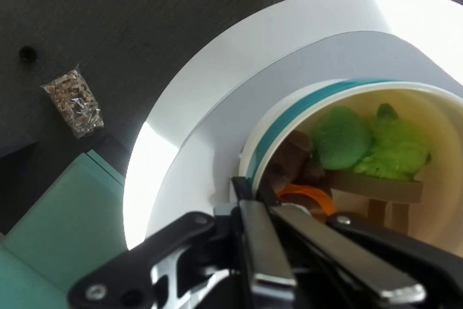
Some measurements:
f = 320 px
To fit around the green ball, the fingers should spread 3.1 centimetres.
